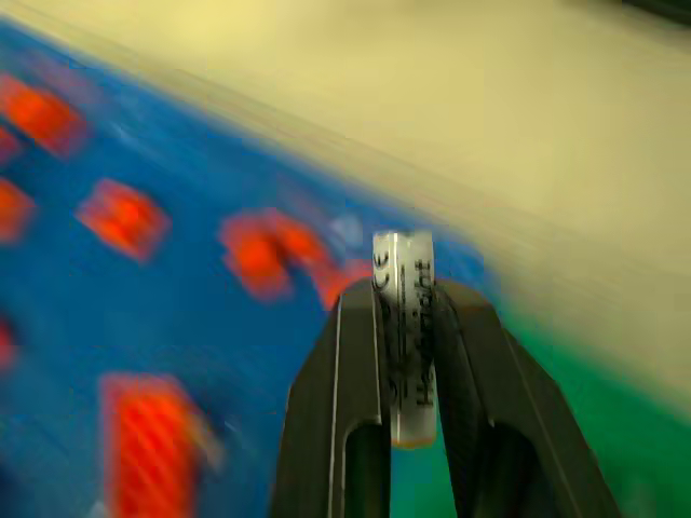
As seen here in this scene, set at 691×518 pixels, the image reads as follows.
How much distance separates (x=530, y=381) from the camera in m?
0.06

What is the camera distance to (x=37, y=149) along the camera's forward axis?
25.6 centimetres

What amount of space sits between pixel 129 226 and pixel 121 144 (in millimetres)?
56

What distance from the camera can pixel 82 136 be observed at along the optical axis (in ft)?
0.84

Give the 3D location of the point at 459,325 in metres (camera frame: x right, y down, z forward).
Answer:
(0.020, 0.011, 0.072)

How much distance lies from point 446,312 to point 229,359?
147 millimetres

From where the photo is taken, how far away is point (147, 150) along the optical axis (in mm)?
249

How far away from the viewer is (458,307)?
0.08 m

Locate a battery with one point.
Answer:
(405, 325)

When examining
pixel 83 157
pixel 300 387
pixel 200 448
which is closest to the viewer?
pixel 300 387

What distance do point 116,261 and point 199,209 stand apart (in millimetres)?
52

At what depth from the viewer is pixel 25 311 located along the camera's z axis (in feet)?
0.73

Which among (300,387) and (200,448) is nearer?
(300,387)

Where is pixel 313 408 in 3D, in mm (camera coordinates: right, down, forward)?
(-4, 21, 60)

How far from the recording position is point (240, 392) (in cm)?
19.3

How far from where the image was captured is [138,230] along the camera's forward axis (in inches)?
9.15

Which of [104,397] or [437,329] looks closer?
[437,329]

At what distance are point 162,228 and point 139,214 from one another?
0.056 feet
